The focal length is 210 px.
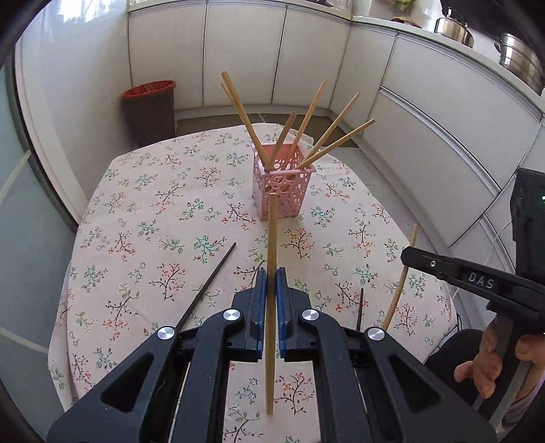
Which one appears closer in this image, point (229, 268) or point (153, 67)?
point (229, 268)

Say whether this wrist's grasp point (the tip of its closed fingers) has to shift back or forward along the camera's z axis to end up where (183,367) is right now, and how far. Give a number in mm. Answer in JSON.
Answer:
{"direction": "back", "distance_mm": 71}

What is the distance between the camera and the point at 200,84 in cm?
90.4

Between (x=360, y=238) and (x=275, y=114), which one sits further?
(x=275, y=114)

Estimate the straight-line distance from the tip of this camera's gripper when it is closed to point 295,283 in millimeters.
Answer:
162

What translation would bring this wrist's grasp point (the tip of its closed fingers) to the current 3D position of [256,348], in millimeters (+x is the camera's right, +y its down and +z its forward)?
(-5, 10, -65)

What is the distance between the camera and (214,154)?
43.0 centimetres

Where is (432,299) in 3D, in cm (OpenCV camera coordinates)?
(28.6, 13.7, 27.8)

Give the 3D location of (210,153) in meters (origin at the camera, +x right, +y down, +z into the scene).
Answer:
(-0.136, -0.151, 0.430)

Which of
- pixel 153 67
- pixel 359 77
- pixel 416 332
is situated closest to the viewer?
pixel 416 332

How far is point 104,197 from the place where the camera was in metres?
0.327

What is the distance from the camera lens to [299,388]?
0.191 m

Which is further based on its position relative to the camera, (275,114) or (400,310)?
(275,114)

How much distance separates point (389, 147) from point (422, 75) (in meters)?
0.398

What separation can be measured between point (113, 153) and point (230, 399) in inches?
36.51

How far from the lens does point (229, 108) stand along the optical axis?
43.10 inches

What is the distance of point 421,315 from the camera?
0.260 meters

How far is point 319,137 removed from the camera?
109.4cm

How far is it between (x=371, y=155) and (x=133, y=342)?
1.205m

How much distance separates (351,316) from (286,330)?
23.0cm

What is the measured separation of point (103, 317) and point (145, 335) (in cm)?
7.6

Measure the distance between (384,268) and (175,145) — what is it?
1.669 feet

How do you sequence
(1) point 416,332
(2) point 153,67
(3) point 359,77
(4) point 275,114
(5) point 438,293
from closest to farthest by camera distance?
(1) point 416,332
(5) point 438,293
(2) point 153,67
(3) point 359,77
(4) point 275,114

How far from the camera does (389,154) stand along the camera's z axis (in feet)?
2.788

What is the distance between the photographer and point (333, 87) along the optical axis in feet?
3.617

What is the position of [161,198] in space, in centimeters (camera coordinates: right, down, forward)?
(-20.3, -4.5, 34.5)

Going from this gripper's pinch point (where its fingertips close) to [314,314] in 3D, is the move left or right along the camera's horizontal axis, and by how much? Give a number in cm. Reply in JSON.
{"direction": "right", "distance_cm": 1.7}
